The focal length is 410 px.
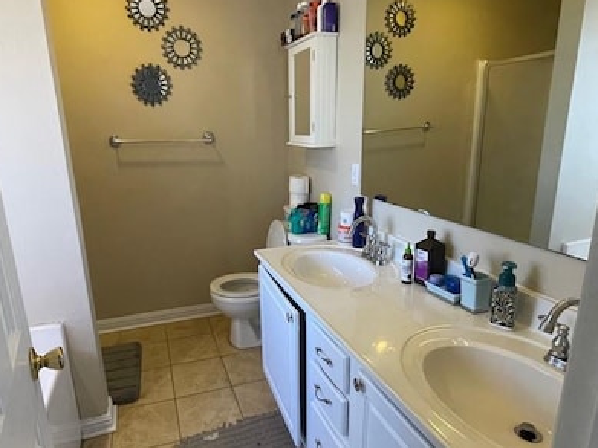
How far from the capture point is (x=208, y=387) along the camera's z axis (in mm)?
2179

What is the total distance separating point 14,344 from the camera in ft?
2.20

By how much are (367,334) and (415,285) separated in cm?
44

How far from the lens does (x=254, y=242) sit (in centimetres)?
304

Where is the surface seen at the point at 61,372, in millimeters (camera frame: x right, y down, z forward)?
(-952, 594, 1529)

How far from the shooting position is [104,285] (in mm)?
2681

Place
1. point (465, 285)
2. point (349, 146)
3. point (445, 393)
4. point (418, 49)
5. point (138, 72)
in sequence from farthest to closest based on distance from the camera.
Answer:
point (138, 72), point (349, 146), point (418, 49), point (465, 285), point (445, 393)

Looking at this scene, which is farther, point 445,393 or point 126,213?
point 126,213

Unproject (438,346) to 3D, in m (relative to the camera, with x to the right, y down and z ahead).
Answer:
(0.37, 0.33, 1.14)

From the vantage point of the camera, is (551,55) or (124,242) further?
(124,242)

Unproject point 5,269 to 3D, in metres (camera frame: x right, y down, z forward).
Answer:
(-0.53, 0.08, 0.69)

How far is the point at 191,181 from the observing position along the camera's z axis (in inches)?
108

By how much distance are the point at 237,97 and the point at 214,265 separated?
1.19 metres

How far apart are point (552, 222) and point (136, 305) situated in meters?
2.52

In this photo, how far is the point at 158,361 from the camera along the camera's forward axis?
241cm

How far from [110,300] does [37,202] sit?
1.36 metres

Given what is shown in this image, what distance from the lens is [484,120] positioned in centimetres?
137

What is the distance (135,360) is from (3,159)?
1.42 meters

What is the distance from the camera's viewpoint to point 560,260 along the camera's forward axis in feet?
3.82

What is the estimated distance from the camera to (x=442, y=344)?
1.15 m

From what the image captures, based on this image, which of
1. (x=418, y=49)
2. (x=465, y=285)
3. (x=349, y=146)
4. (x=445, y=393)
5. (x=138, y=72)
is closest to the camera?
(x=445, y=393)

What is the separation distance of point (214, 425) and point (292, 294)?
88cm

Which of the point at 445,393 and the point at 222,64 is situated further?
the point at 222,64
